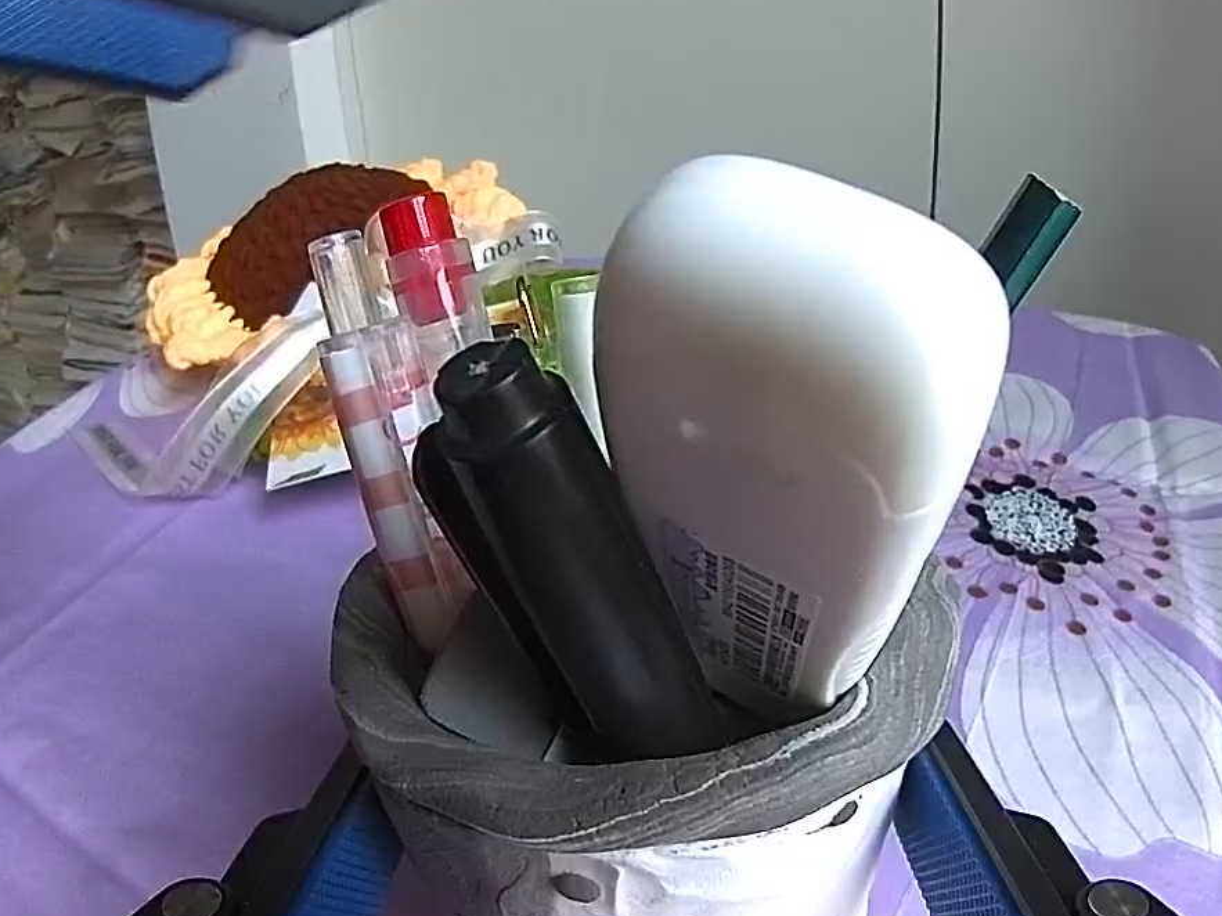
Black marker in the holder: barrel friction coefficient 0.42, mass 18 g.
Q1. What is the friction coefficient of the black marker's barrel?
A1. The friction coefficient of the black marker's barrel is 0.42.

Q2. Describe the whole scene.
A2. A grey and white holder filled with pens and other items stands on a table with a purple floral cloth, between blue and black gripper fingers. Behind it lies a yarn flower with a printed ribbon. A pale panelled surface and a tall stack of papers are in the background.

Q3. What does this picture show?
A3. It shows a close view of a grey and white holder packed with pens, a smooth white object and other things on a purple flowered tablecloth.

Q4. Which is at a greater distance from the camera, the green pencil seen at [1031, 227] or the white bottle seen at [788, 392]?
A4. green pencil

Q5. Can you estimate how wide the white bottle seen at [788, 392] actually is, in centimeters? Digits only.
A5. 2.6

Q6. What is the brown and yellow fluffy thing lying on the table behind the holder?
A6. It looks like a crocheted sunflower.

